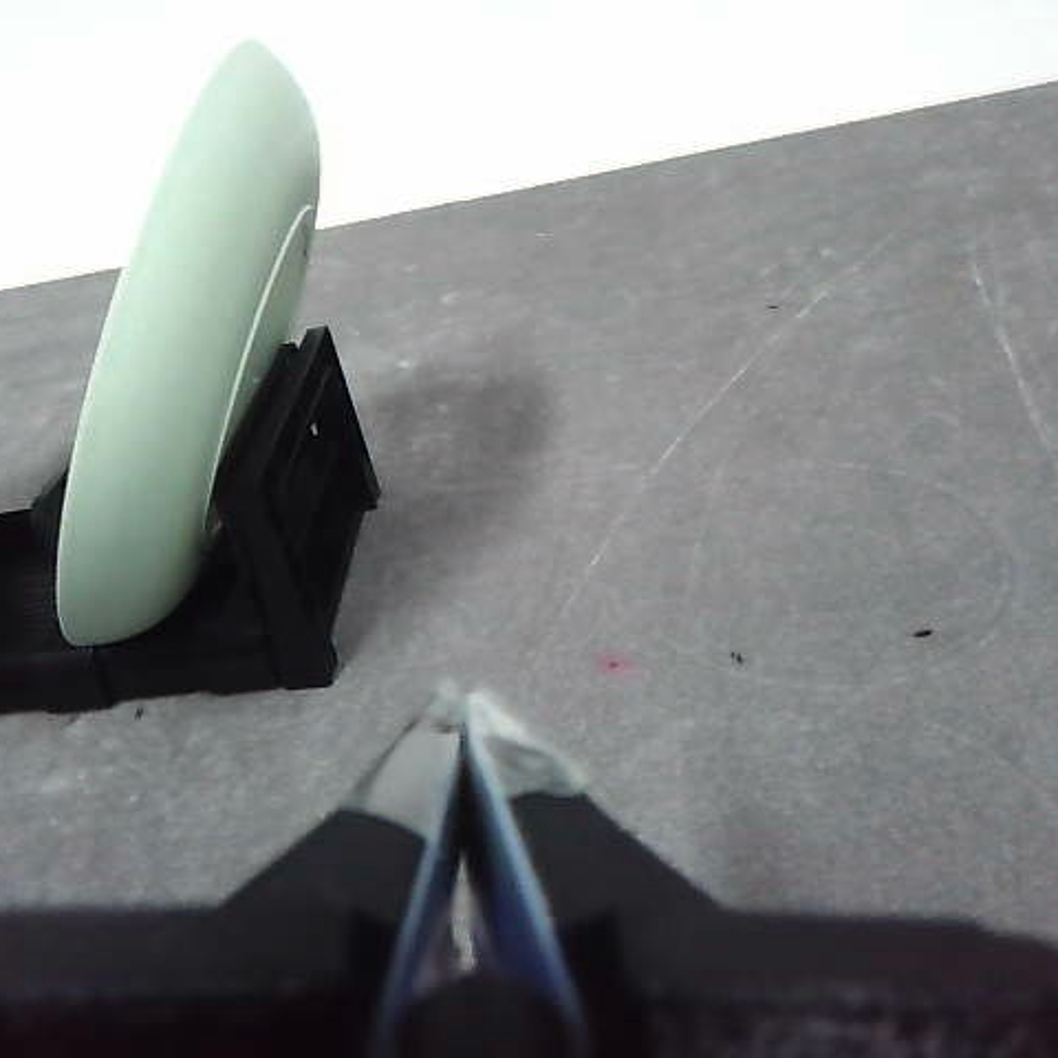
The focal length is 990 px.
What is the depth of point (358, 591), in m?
0.369
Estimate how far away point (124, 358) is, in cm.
23.4
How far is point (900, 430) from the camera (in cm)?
37.6
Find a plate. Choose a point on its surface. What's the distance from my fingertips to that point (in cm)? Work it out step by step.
Where the fingertips would meet: pixel (464, 717), depth ≈ 13.4 cm
Plate: pixel (199, 318), depth ≈ 24.4 cm
Ahead = object depth - fingertip depth = 24.4 - 13.4 = 11.0 cm
Right of the fingertips ≈ -6.5 cm
Down from the fingertips ≈ -7.7 cm
Total distance = √(ahead² + right² + down²) = √(11.0² + (-6.5)² + (-7.7)²) = 14.9 cm
